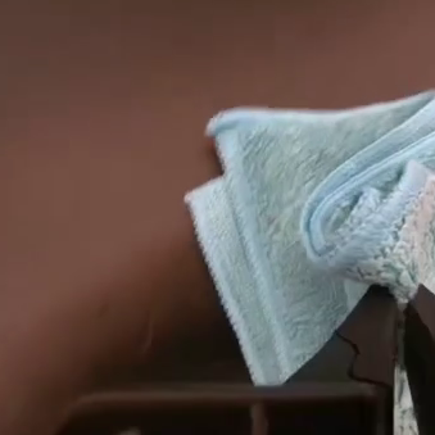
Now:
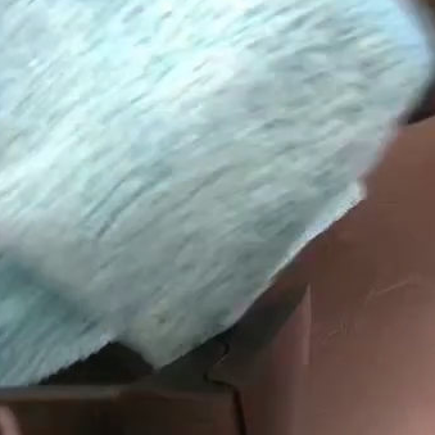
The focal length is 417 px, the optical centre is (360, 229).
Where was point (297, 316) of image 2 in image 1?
on the gripper
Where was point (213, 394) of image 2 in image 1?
on the gripper
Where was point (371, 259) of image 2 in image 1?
out of view
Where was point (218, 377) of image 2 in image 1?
on the gripper
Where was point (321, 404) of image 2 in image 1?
out of view
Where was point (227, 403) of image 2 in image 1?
on the gripper
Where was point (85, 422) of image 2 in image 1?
on the gripper
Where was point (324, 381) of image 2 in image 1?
out of view
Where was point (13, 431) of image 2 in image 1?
on the gripper
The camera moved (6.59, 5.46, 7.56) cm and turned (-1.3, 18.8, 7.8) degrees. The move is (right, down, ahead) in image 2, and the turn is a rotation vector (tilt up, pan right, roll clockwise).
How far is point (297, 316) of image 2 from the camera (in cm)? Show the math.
In image 1: it moves with the camera, so can't triangulate
Depth ≈ 8.8 cm
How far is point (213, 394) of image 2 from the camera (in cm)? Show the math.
In image 1: it moves with the camera, so can't triangulate
Depth ≈ 5.3 cm
